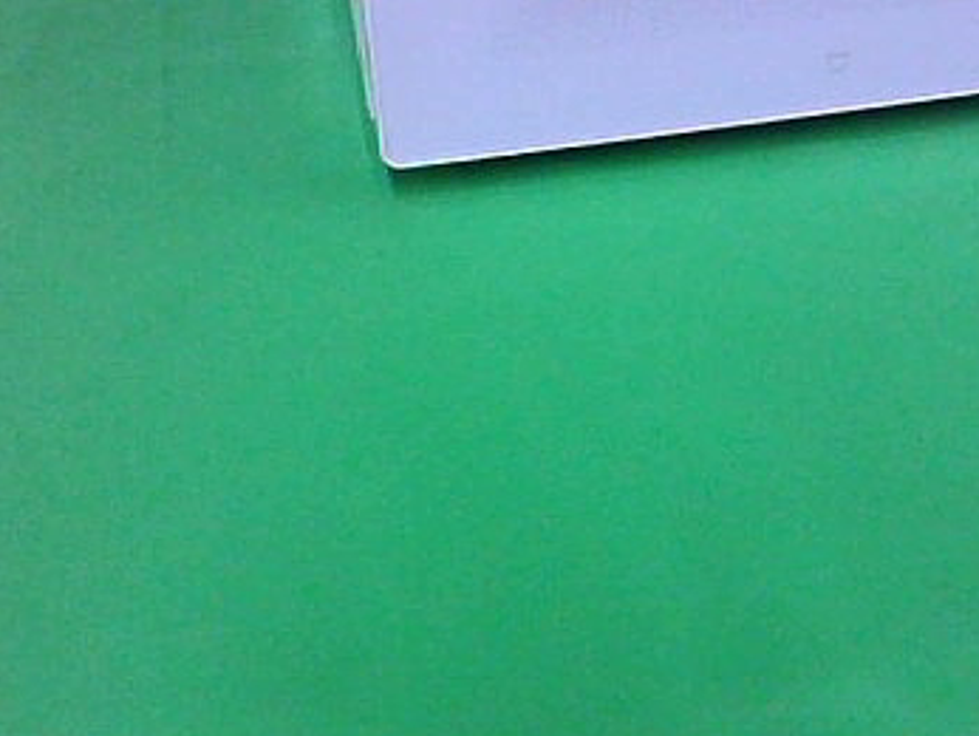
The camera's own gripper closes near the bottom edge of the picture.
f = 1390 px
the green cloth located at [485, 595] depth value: 0.421 m
